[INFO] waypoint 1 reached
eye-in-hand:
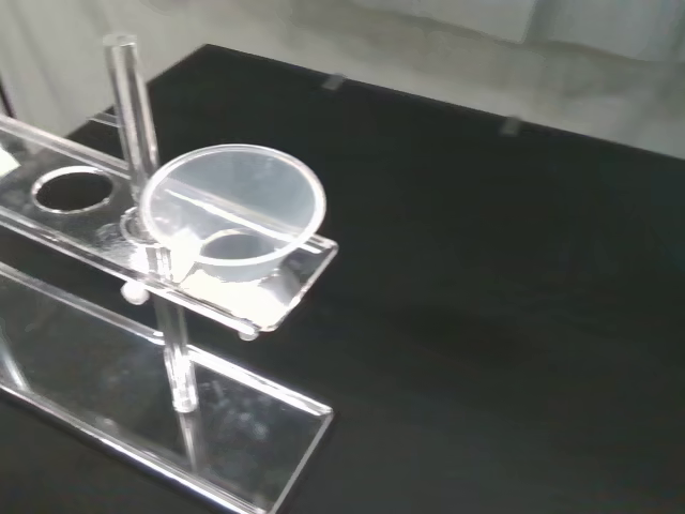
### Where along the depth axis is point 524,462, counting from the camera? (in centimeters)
47.0 cm.

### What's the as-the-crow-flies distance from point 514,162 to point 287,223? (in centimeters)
48.6 cm.

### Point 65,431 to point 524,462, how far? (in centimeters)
32.7 cm.

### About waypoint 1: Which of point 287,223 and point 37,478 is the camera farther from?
Point 37,478.

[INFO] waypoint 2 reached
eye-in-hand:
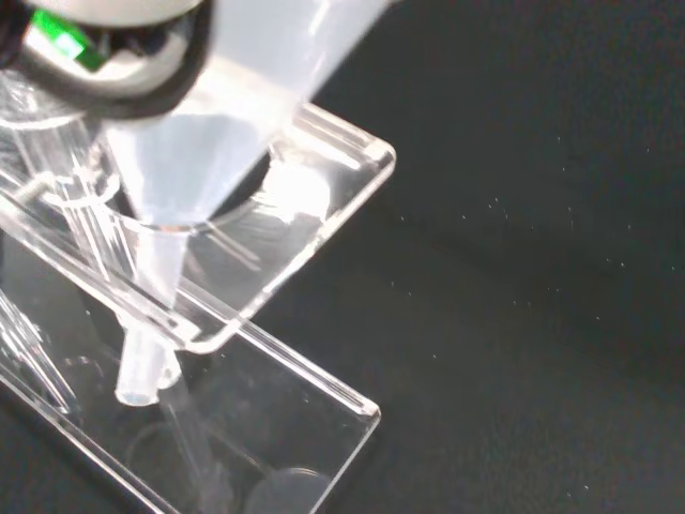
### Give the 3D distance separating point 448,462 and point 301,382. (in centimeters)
8.0 cm.

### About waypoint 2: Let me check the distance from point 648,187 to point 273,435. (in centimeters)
28.0 cm.

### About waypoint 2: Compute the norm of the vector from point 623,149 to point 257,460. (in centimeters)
31.1 cm.

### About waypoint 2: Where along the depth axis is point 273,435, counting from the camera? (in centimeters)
30.7 cm.

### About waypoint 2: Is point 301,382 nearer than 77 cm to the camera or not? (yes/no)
Yes.

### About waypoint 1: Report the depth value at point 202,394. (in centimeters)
49.5 cm.

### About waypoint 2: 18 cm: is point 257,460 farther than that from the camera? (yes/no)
Yes.

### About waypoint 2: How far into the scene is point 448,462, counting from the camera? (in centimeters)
30.2 cm.

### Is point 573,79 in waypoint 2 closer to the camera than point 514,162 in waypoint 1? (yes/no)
Yes.

